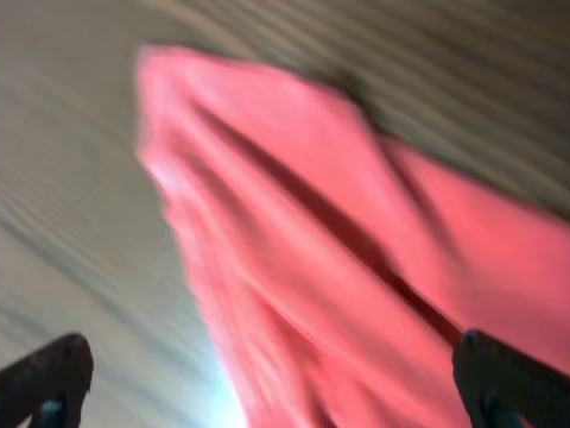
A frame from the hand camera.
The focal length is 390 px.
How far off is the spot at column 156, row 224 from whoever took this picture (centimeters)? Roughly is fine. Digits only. 25
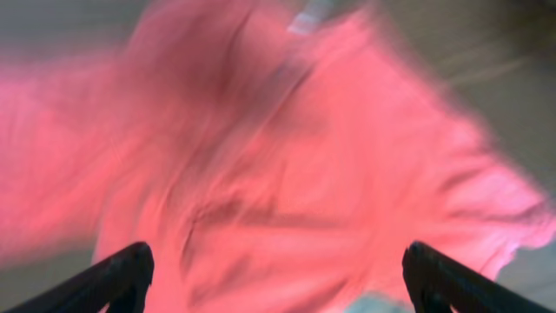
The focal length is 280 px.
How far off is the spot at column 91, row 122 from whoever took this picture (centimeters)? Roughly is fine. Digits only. 27
